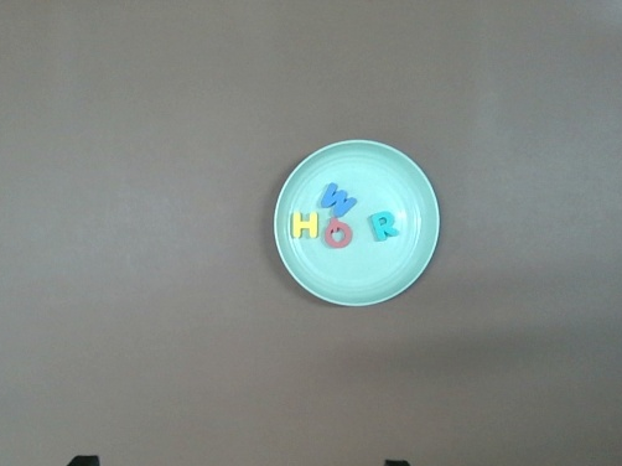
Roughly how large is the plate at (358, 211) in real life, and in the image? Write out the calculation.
True span ≈ 20.0 cm
Edges: (356, 140), (356, 305)
Span in the image = 305 - 140 = 165 px
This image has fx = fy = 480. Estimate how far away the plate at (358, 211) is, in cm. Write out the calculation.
Distance = focal length · true span / span in the image = 480 · 20.0 / 165 = 58.2 cm
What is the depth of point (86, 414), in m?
0.646
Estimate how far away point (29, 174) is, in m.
0.617
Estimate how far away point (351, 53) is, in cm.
59.1
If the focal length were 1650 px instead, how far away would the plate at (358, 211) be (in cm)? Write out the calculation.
Distance = focal length · true span / span in the image = 1650 · 20.0 / 165 = 200.0 cm
